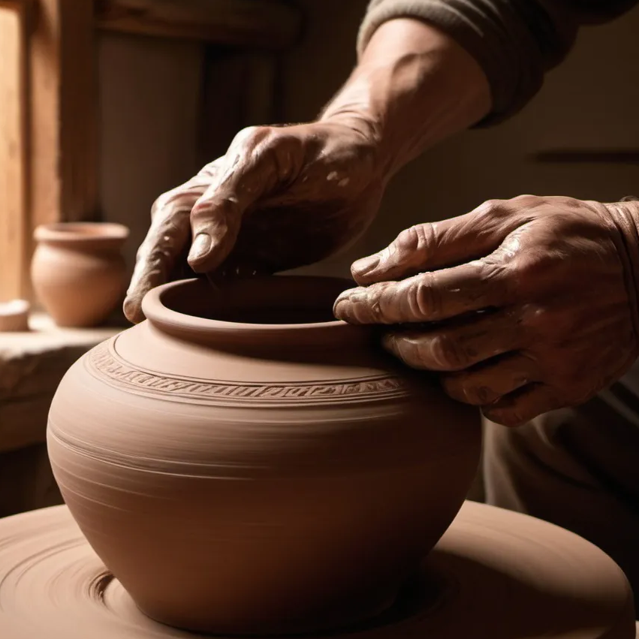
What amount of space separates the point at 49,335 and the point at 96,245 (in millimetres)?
257

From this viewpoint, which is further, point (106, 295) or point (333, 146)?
point (106, 295)

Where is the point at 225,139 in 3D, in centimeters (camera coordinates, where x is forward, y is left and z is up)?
(351, 29, 55)

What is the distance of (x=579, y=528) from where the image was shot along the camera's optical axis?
1.82m

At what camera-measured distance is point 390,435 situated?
112 centimetres

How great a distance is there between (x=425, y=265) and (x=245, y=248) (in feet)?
1.38

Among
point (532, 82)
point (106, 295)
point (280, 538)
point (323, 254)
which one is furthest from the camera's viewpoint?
point (106, 295)

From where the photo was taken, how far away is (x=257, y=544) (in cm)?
110

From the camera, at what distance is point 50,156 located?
295cm

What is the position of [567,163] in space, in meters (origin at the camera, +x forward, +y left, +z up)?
(3.10, -0.67, 0.42)

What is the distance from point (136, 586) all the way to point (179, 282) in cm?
36

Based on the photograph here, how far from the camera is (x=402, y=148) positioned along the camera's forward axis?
189 centimetres

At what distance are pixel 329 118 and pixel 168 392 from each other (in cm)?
80

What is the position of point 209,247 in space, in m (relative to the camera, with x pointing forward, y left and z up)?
(1.35, 0.13, 0.09)

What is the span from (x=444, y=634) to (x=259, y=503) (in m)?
0.25

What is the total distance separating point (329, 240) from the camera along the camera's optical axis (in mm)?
1662

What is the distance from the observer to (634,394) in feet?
5.73

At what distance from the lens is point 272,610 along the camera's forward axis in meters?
1.16

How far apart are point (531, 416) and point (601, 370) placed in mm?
97

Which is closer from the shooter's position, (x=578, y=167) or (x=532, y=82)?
(x=532, y=82)

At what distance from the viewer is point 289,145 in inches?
60.2

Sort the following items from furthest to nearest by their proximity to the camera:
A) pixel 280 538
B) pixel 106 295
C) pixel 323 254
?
pixel 106 295 > pixel 323 254 > pixel 280 538

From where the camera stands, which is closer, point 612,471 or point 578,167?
point 612,471
